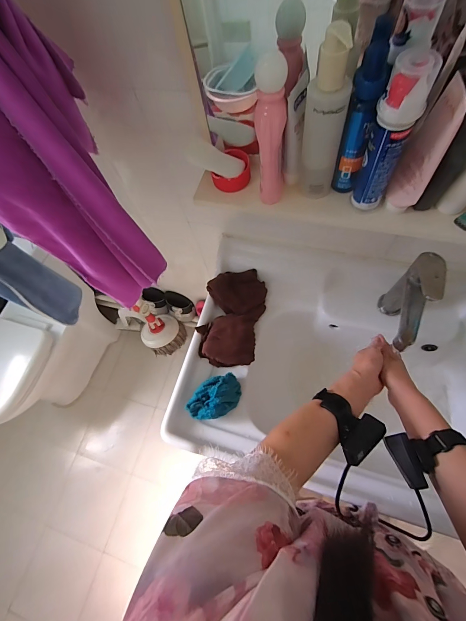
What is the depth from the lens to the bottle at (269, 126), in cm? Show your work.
Opposite edges: (272, 49), (269, 205)
True span parallel to the image plane ≈ 19.4 cm
Span in the image = √((272 − 269)² + (205 − 49)²) = 156 px
Focal length ≈ 290 px
Depth = focal length × true span / span in the image = 290 × 19.4 / 156 = 36.1 cm
